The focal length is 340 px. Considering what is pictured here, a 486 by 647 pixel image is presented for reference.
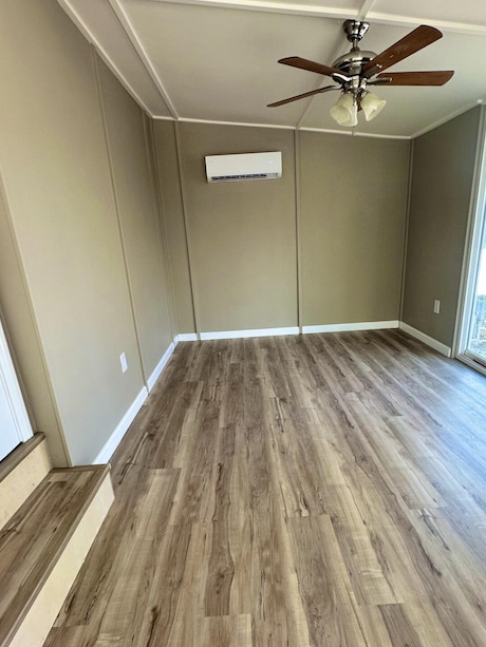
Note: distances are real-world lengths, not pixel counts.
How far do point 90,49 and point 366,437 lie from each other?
3.11 meters

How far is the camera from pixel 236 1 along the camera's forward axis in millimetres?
1869

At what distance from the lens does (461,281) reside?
3.26m

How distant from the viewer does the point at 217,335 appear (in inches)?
176

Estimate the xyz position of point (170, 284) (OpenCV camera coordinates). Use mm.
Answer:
(-886, -454, 4248)

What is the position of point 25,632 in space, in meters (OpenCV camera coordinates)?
(-0.68, 0.97, 1.00)

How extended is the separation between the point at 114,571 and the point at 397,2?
3017 millimetres

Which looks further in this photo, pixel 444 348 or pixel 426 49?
pixel 444 348

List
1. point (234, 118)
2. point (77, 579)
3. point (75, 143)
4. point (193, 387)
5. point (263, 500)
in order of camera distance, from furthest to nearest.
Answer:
point (234, 118)
point (193, 387)
point (75, 143)
point (263, 500)
point (77, 579)

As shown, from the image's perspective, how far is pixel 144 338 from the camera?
3.03m

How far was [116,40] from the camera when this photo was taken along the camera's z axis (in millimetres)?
2334

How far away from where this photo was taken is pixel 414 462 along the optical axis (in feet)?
6.14

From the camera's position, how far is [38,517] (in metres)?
1.37

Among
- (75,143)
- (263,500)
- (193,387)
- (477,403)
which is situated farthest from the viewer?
(193,387)

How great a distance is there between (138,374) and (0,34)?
208cm

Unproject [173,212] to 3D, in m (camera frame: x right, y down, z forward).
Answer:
(-0.81, -1.28, 4.13)

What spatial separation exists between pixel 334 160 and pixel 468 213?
5.45 ft

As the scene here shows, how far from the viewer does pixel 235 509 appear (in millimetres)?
1612

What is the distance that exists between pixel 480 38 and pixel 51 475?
3409 mm

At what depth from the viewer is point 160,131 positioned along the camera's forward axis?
3965 mm

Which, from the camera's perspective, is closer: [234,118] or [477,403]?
[477,403]

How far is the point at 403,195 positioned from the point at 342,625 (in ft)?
14.4

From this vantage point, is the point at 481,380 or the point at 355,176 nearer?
the point at 481,380
